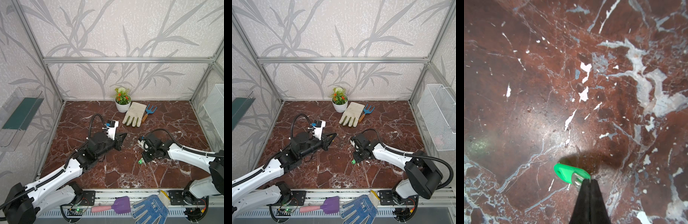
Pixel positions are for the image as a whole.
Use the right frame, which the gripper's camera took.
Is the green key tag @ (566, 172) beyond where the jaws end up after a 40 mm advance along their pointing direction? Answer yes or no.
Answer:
no
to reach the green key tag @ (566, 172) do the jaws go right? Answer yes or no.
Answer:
no
